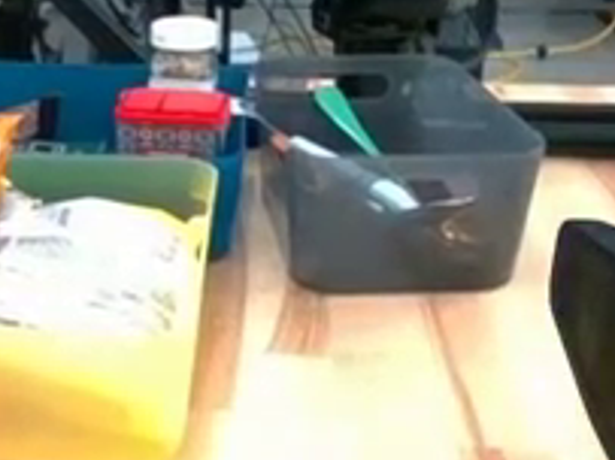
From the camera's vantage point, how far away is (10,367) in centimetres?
36.3

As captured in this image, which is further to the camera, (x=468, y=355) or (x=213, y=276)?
(x=213, y=276)

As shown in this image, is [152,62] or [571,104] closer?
[152,62]

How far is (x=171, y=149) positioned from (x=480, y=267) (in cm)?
18.3

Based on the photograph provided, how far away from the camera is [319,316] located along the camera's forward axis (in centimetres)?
52.5

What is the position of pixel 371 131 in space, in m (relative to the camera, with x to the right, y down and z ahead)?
(0.042, -0.068, 0.685)

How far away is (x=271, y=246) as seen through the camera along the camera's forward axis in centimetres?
59.7

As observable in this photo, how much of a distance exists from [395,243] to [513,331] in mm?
73

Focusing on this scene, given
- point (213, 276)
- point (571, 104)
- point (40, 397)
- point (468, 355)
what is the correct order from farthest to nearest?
point (571, 104)
point (213, 276)
point (468, 355)
point (40, 397)

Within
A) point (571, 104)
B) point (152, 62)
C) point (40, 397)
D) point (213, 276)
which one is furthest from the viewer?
point (571, 104)

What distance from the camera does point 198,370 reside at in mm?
471

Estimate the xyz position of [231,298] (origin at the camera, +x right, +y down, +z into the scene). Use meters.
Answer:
(-0.042, 0.035, 0.536)

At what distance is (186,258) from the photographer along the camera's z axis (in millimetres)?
392

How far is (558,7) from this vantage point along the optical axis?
4057mm

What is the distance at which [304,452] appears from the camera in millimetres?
424

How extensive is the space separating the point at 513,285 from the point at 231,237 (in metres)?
0.163

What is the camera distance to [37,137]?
66.1cm

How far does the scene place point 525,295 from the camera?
560 mm

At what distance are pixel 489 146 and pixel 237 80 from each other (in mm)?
182

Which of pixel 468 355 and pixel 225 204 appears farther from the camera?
pixel 225 204

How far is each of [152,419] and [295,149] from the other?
17.7 cm

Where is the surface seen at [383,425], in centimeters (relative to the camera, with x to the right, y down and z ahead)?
(3.1, 8.3, 44.5)

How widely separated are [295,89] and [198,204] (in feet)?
0.620
